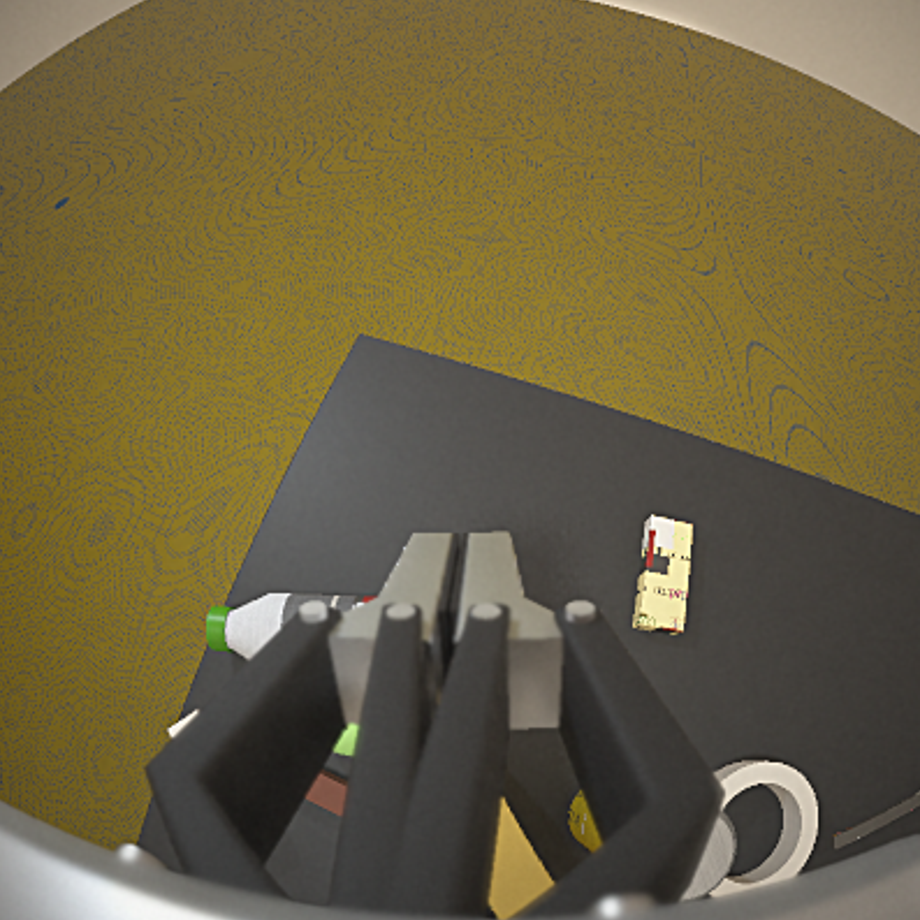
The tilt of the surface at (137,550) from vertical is 90 deg.
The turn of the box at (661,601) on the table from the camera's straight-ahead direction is 9 deg.
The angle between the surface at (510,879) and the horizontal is 0 deg.
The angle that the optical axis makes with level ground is 63 deg.
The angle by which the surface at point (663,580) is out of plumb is 90 deg.
